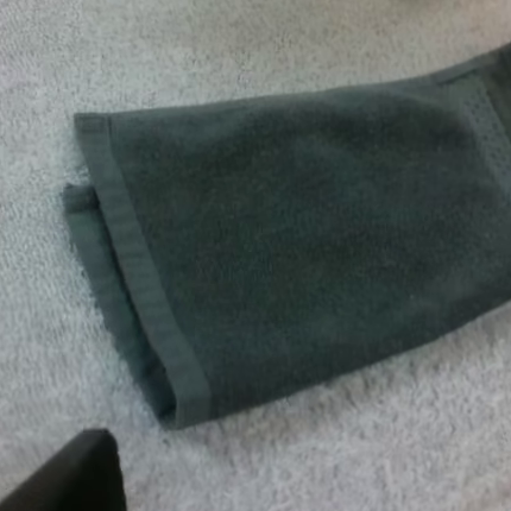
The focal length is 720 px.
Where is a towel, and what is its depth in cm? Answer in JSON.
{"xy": [275, 244], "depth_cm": 33.3}
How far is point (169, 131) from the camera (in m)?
0.335
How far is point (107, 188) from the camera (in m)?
0.314
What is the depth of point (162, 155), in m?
0.329
